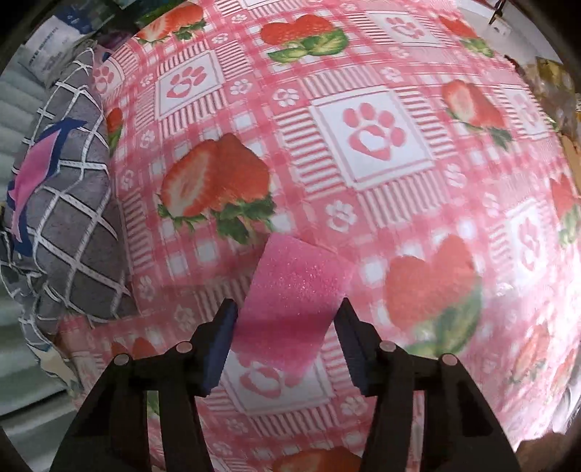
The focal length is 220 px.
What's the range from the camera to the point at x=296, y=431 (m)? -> About 0.126 meters.
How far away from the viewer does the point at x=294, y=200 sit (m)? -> About 0.134 meters.
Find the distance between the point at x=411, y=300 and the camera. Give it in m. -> About 0.121 meters.
